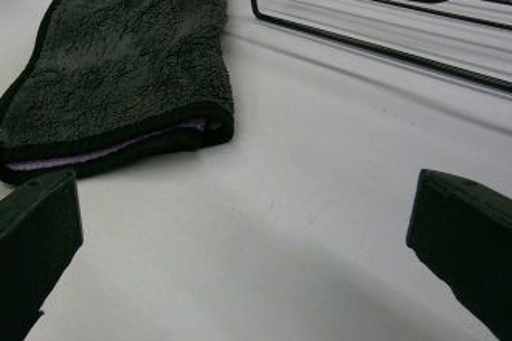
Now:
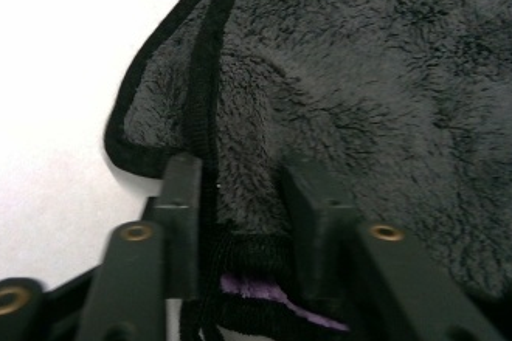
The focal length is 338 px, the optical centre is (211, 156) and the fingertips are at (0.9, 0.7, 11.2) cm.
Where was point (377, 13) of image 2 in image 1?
[120, 22]
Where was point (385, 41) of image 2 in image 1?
[122, 32]
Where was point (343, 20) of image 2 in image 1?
[100, 33]
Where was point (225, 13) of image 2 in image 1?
[39, 55]
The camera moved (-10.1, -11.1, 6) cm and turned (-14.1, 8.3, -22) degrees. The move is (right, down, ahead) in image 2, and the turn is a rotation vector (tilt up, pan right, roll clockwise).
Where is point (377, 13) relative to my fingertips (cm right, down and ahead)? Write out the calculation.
In image 1: (120, 22)
Lens distortion: small
Without the rotation = (120, 22) rotated by (14.1, -8.3, 22) degrees = (135, -136)
Parallax in x = 135 - 377 = -242 px
Pixels from centre = 135 - 211 = -76 px
Depth = (focal length × move right - pixels from centre × move ahead) / parallax = (338 × (-10.1) - (-76) × 6) / (-242) = (-3413.8 - (-456)) / (-242) = -2957.8 / (-242) = 12.2 cm
Right of the camera = (x - centre x) × depth / focal length = (377 - 211) × 12.2 / 338 = 6.0 cm
Down from the camera = (y - centre y) × depth / focal length = (13 - 156) × 12.2 / 338 = -5.2 cm
Offset = (right, down, depth) - fingertips = (6.0, -5.2, 12.2) - (0.9, 0.7, 11.2) = (5.1, -5.9, 1.0) cm
Between the fingers? no
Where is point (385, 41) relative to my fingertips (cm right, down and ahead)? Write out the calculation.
In image 1: (122, 32)
Lens distortion: small
Without the rotation = (122, 32) rotated by (14.1, -8.3, 22) degrees = (133, -122)
Parallax in x = 133 - 385 = -252 px
Pixels from centre = 133 - 211 = -78 px
Depth = (focal length × move right - pixels from centre × move ahead) / parallax = (338 × (-10.1) - (-78) × 6) / (-252) = (-3413.8 - (-468)) / (-252) = -2945.8 / (-252) = 11.7 cm
Right of the camera = (x - centre x) × depth / focal length = (385 - 211) × 11.7 / 338 = 6.0 cm
Down from the camera = (y - centre y) × depth / focal length = (41 - 156) × 11.7 / 338 = -4.0 cm
Offset = (right, down, depth) - fingertips = (6.0, -4.0, 11.7) - (0.9, 0.7, 11.2) = (5.1, -4.7, 0.5) cm
Between the fingers? no
